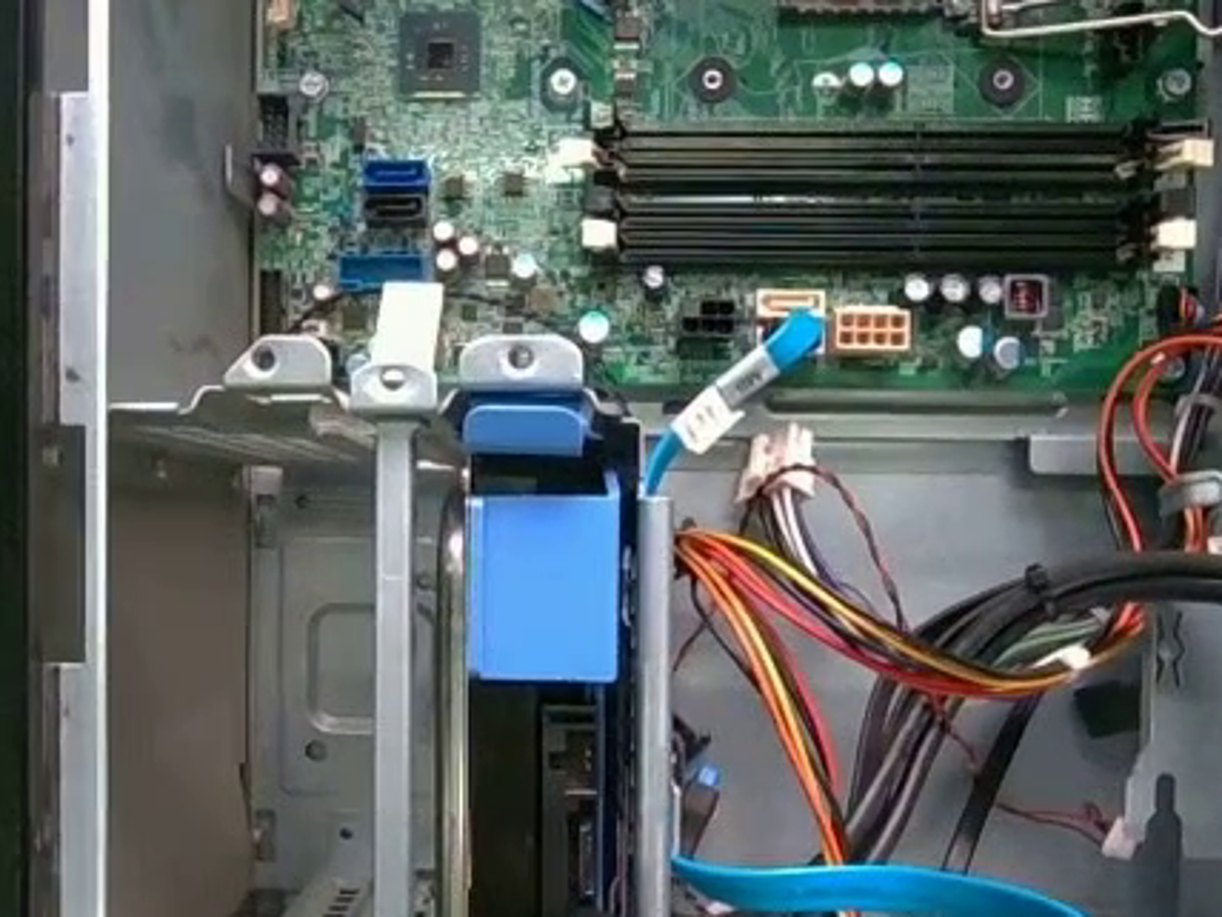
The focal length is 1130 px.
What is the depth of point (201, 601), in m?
0.271
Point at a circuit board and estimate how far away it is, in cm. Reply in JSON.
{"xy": [455, 41], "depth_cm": 30.1}
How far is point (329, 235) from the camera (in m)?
0.303
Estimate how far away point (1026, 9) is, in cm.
29.1
